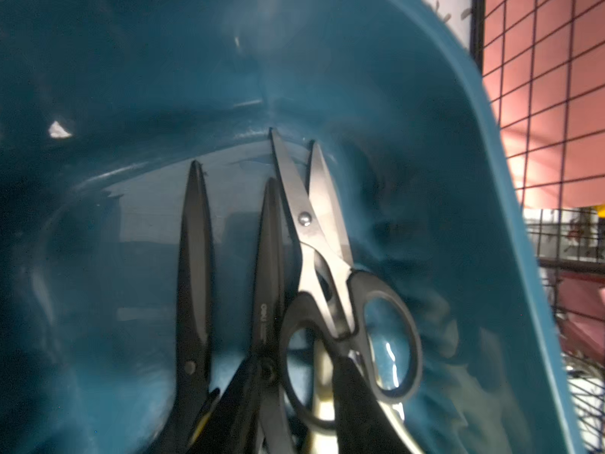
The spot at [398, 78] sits 0.075 m from the camera.
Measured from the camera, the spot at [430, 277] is 0.095 m away.
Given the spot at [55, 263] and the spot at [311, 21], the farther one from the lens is the spot at [55, 263].
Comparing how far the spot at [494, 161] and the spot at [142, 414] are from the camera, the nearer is the spot at [494, 161].
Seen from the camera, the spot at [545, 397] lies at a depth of 0.070 m.
